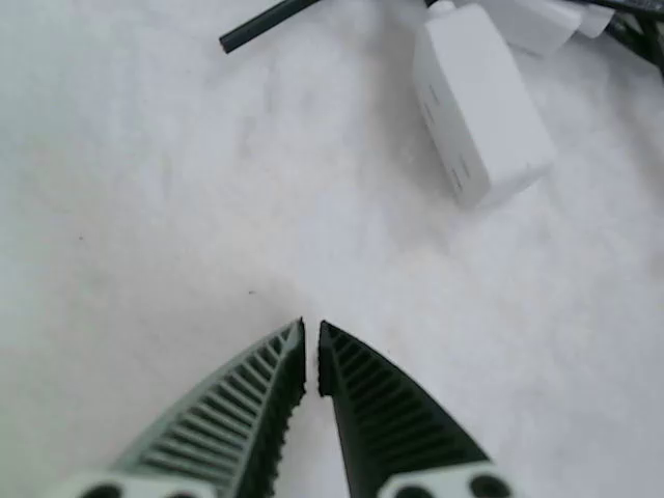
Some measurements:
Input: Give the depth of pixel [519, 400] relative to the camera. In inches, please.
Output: 5.7in.
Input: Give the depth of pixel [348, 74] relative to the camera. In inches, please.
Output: 6.2in.
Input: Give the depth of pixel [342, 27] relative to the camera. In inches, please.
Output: 6.2in.
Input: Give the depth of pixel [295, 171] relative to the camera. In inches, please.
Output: 6.0in.
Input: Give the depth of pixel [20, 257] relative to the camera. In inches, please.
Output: 6.0in.
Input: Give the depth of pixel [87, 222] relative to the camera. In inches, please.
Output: 6.1in.
